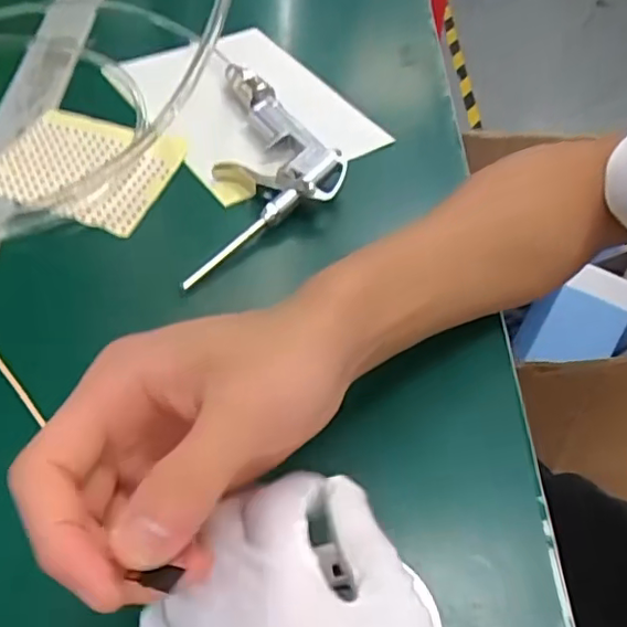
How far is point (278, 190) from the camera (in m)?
0.408
